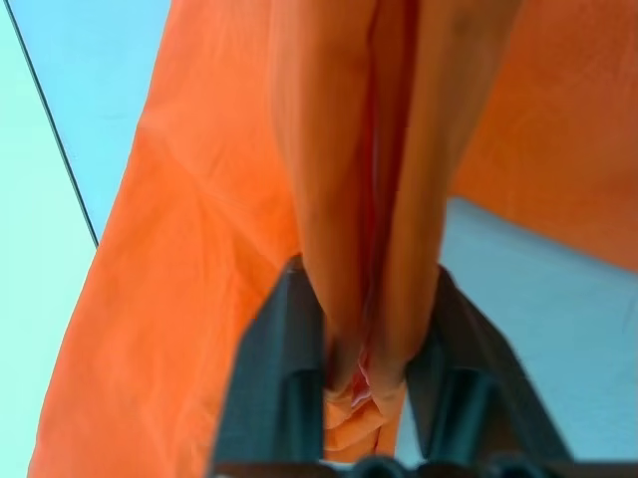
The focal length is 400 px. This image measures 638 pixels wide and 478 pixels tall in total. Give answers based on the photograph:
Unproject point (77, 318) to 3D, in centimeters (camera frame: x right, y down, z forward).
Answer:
(-12.1, 4.0, 19.5)

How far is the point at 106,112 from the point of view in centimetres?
21.2

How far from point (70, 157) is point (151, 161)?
83 mm

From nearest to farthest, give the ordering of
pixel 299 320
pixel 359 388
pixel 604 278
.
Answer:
pixel 299 320 → pixel 359 388 → pixel 604 278

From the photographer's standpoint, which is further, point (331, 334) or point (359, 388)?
point (359, 388)

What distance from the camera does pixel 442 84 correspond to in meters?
0.066

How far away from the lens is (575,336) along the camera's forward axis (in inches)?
6.10

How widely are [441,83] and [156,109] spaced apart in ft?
0.452

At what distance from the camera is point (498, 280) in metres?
0.162

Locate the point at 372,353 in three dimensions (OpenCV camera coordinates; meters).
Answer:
(0.010, 0.022, 0.075)

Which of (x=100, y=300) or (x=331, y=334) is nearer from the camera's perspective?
(x=331, y=334)

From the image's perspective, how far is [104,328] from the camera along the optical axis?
0.626ft

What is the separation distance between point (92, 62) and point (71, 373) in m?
0.167

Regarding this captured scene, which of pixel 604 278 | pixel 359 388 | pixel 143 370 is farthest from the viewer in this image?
pixel 143 370

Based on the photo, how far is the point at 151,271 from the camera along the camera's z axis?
180 millimetres

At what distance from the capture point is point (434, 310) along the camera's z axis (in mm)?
68

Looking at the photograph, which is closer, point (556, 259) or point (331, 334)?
point (331, 334)

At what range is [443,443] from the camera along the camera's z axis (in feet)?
0.221

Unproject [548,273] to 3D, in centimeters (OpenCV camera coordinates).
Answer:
(9.3, 1.4, 15.6)

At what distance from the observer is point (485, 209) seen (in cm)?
15.0

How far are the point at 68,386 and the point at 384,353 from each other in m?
0.195
